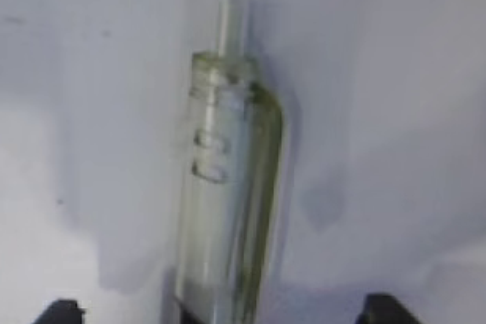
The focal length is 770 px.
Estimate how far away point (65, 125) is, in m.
0.131
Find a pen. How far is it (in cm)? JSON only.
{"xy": [235, 115], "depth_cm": 12.2}
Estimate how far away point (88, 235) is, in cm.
13.7
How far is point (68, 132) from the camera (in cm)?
13.2
